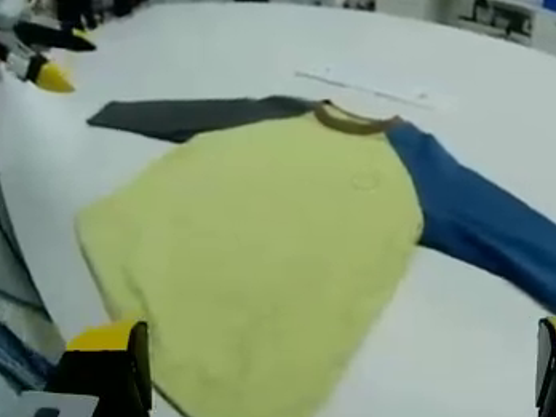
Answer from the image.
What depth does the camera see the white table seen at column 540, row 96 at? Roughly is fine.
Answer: approx. 49 centimetres
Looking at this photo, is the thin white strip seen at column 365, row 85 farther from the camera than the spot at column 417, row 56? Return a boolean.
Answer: false
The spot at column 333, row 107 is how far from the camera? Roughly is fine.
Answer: approx. 50 centimetres
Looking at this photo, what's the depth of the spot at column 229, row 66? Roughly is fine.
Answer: approx. 70 centimetres
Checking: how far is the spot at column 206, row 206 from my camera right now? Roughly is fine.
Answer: approx. 37 centimetres
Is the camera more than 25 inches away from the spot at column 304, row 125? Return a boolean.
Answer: false
